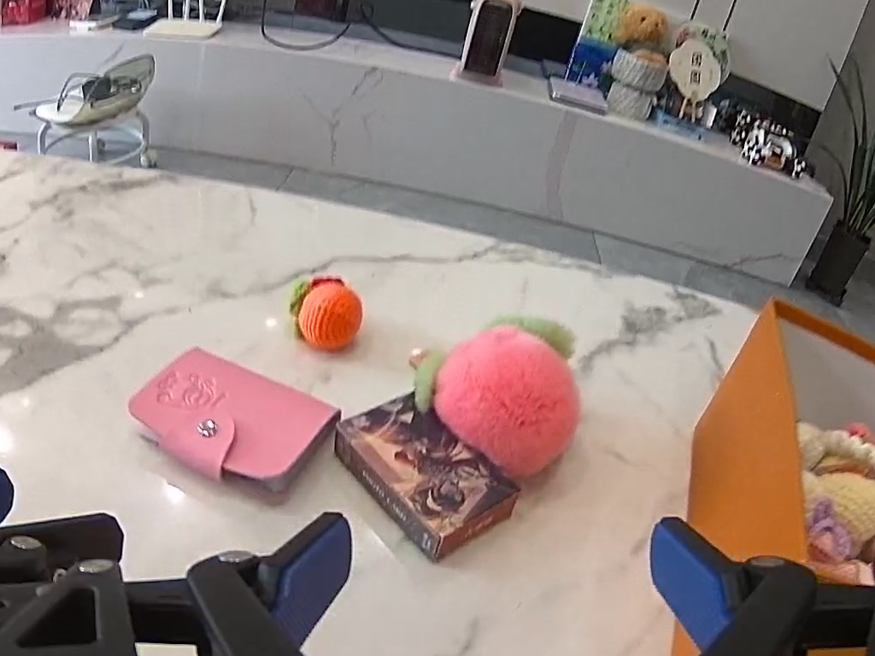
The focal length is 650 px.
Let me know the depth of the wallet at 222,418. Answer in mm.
309 mm
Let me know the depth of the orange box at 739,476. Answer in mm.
312 mm
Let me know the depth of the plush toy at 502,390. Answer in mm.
325 mm
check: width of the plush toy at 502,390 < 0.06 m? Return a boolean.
False
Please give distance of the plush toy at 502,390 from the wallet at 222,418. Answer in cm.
14.6 cm
